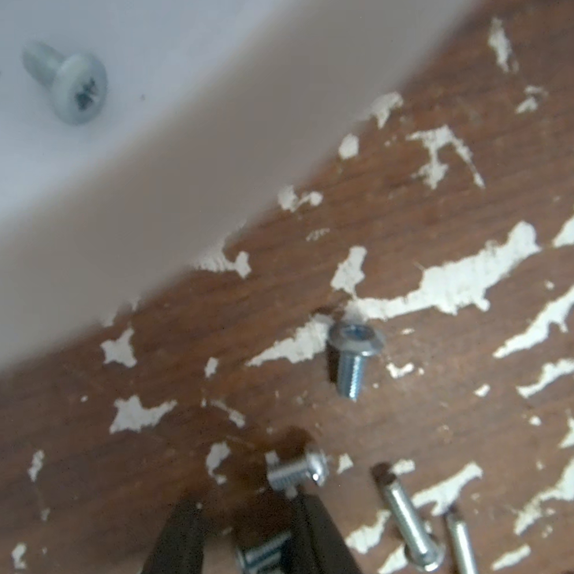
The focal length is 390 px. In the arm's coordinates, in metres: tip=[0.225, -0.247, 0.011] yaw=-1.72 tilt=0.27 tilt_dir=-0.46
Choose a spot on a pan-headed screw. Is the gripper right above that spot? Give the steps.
Pan-headed screw: pixel (426, 552)
Where the gripper would land: (240, 512)
Offset right in the picture ≈ 0.045 m
Offset up in the picture ≈ -0.008 m
Picture right, in the arm's axes = (cos(yaw), sin(yaw)) = (cos(-1.72), sin(-1.72)) = (-0.149, -0.989)
Picture up, in the arm's axes = (-sin(yaw), cos(yaw)) = (0.989, -0.149)
Move = offset right × picture right + offset up × picture up = 0.045 × (-0.149, -0.989) + (-0.008) × (0.989, -0.149) = (-0.015, -0.043) m
Target = tip + move = (0.225, -0.247) + (-0.015, -0.043) = (0.210, -0.290) m
Distance to move = √((-0.015)² + (-0.043)²) = 0.046 m
Lined up (within 0.02 m)? 0.046 ≥ 0.02, so no
